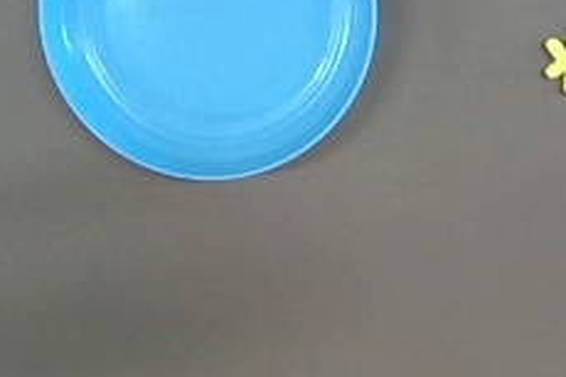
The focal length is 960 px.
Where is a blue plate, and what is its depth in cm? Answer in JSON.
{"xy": [207, 13], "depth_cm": 57.6}
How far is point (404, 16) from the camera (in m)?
0.582
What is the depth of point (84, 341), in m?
0.604
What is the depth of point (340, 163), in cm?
59.2
